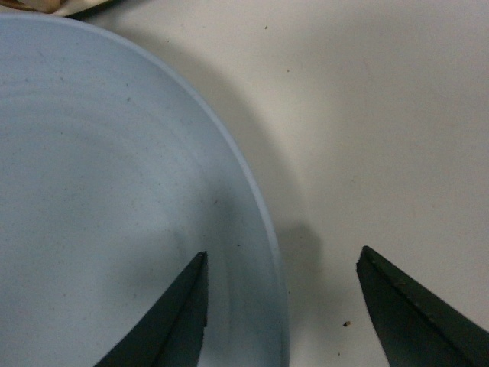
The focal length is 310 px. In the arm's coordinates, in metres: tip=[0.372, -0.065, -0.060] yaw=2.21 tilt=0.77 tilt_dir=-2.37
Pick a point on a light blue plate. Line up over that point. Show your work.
Light blue plate: pixel (126, 179)
Spot straight below the gripper: (268, 255)
Offset right in the image ≈ -0.059 m
Offset up in the image ≈ 0.030 m
Image right, in the arm's axes = (cos(yaw), sin(yaw)) = (cos(2.21), sin(2.21)) = (-0.597, 0.803)
Image up, in the arm's axes = (-sin(yaw), cos(yaw)) = (-0.803, -0.597)
Move = offset right · image right + offset up · image up = -0.059 · (-0.597, 0.803) + 0.030 · (-0.803, -0.597) = (0.011, -0.065) m
Goal = tip + move = (0.372, -0.065) + (0.011, -0.065) = (0.383, -0.130) m
Distance to move = √(0.011² + (-0.065)²) = 0.066 m
Already lined up (within 0.02 m)? 0.066 ≥ 0.02, so no
